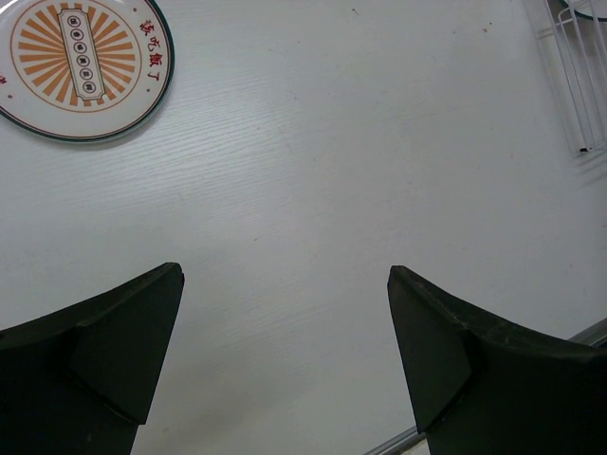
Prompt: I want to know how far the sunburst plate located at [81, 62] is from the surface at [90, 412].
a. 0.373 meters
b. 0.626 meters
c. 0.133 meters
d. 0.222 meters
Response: a. 0.373 meters

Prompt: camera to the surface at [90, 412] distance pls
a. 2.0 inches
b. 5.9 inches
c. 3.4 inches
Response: c. 3.4 inches

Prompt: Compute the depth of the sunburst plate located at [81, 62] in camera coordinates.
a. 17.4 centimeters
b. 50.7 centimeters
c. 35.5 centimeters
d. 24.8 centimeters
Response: c. 35.5 centimeters

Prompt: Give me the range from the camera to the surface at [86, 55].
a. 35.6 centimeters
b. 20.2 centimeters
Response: a. 35.6 centimeters

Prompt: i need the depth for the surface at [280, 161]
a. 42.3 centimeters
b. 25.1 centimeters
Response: a. 42.3 centimeters

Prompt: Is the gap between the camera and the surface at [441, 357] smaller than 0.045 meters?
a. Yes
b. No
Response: b. No

